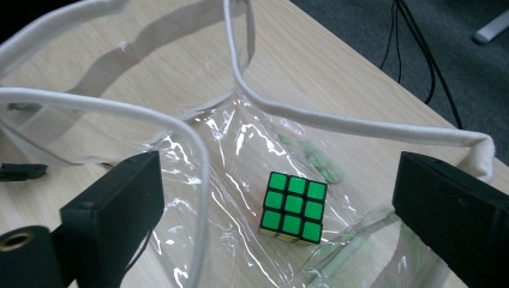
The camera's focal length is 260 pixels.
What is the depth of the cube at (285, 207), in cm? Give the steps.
Real span ≈ 5.4 cm
Endpoints: (264, 203), (322, 215)
Span in pixels = √((322 − 264)² + (215 − 203)²) = 59 px
Depth = focal length × real span / span in pixels = 260 × 5.4 / 59 = 23.8 cm
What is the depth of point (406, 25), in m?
1.374
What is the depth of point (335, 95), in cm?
36.7
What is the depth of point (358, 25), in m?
1.364
